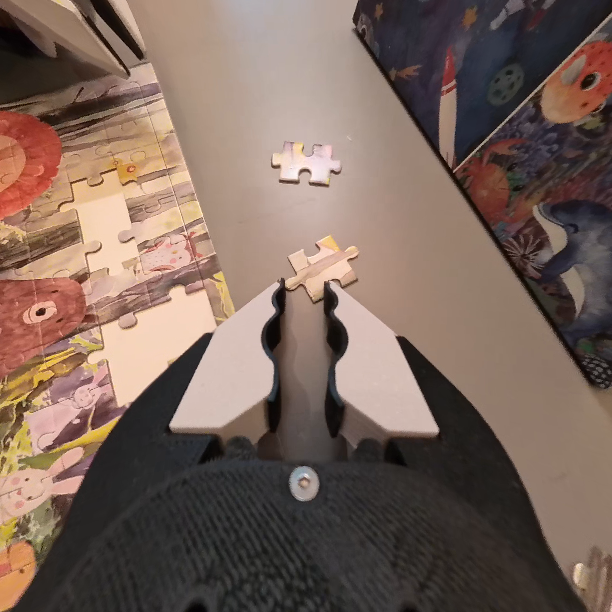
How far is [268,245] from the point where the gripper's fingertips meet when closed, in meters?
0.035

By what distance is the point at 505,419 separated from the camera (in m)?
0.140

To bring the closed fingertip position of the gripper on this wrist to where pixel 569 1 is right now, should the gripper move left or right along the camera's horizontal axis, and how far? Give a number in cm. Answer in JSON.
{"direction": "right", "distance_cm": 11.2}

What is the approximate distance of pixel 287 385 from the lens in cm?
14.4

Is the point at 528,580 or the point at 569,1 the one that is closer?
the point at 528,580

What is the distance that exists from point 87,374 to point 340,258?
16.0 cm

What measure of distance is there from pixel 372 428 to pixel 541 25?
192 mm

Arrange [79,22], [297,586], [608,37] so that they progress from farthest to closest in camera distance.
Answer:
1. [79,22]
2. [608,37]
3. [297,586]

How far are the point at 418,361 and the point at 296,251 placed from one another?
104 millimetres

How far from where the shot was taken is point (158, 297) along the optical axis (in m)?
0.154

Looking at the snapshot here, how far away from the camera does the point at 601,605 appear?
12.2cm

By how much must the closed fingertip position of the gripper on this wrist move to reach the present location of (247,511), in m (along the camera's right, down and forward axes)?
(-0.011, 0.051, -0.107)

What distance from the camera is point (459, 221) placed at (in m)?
0.167

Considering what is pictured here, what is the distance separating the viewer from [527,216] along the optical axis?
0.474ft

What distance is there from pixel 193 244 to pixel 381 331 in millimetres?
129

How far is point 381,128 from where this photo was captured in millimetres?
183

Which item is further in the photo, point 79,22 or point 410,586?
point 79,22

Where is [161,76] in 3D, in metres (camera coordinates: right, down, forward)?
(-0.108, -0.171, 0.191)

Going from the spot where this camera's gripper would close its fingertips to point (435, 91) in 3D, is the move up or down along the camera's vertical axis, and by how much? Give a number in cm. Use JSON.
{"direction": "up", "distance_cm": 12.3}

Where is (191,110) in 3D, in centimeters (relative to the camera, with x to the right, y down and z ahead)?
(-8.3, -14.1, 18.5)

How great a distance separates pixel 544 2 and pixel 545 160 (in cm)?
6.6

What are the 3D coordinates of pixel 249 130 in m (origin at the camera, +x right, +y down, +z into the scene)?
(-0.040, -0.124, 0.182)

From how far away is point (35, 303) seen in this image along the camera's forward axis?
15.2cm

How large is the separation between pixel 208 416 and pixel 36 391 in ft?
0.474

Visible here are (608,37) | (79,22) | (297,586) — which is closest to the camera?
(297,586)

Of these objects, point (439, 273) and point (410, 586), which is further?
point (439, 273)

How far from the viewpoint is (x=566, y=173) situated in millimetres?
126
